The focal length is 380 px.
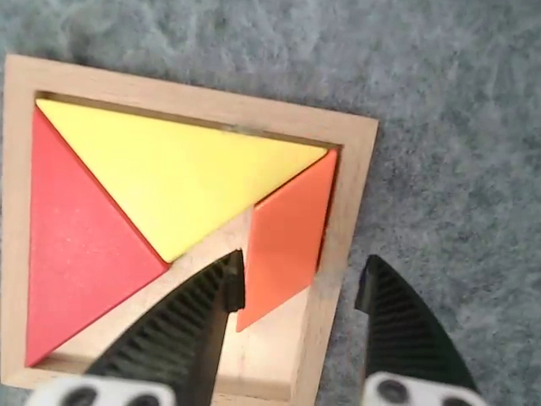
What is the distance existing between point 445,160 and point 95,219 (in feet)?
0.414

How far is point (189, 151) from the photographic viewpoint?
5.14 inches

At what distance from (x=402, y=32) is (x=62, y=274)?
0.146 m

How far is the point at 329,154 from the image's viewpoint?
13.1 centimetres

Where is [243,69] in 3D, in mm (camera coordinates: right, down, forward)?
(-8, -44, 132)

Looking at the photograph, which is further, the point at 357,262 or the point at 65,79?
the point at 357,262

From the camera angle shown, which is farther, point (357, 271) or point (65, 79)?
point (357, 271)

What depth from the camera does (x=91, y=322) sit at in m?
0.144

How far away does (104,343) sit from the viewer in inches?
6.03

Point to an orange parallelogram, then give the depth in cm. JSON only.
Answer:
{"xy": [287, 237], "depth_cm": 13.7}

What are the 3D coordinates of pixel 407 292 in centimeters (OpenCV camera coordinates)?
(3.9, 2.6, 10.6)

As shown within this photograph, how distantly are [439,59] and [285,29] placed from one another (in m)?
0.054

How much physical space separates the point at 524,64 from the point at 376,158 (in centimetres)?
5.9

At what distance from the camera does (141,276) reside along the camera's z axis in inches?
5.48

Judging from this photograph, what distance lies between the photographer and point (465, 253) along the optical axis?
14.7 centimetres

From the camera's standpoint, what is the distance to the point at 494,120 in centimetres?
13.6

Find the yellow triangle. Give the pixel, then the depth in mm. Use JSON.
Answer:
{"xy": [186, 174], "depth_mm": 132}

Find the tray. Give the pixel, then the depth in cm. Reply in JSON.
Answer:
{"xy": [352, 211], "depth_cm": 13.6}

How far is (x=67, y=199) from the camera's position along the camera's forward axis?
133 mm
